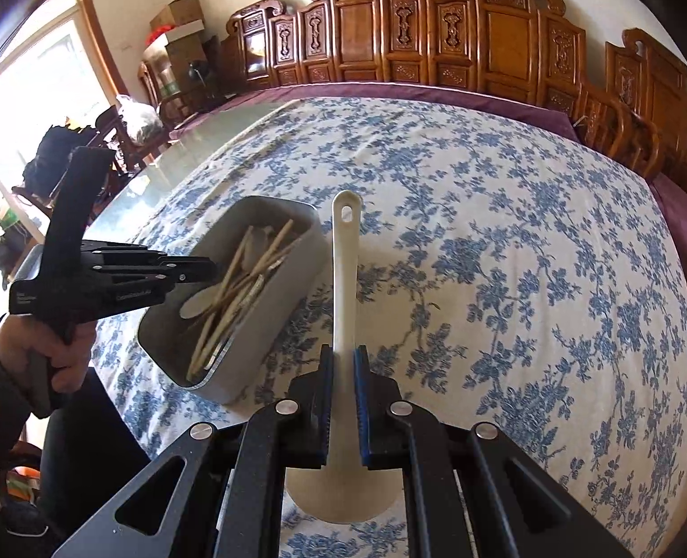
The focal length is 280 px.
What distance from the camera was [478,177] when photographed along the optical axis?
0.340 metres

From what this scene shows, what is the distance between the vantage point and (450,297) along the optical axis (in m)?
0.242

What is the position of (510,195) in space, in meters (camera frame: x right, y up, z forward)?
(0.225, 0.114, 0.310)

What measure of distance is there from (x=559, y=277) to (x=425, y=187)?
0.201m

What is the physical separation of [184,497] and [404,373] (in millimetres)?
194

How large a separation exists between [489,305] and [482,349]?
0.045m

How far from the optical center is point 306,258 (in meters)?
0.254

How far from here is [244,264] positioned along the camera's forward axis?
30.2cm

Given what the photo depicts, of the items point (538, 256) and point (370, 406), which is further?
point (538, 256)

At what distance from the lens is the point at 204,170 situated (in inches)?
19.93

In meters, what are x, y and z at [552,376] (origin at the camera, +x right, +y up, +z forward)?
(0.182, -0.083, 0.177)

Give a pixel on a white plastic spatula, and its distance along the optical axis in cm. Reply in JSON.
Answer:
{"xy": [345, 271], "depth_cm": 13.8}

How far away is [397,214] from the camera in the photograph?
317mm

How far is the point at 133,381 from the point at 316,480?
0.938 ft

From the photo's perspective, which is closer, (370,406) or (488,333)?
(370,406)

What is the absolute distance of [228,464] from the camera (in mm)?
62

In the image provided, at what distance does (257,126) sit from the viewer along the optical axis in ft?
1.933

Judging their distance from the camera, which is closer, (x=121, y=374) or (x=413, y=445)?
(x=413, y=445)
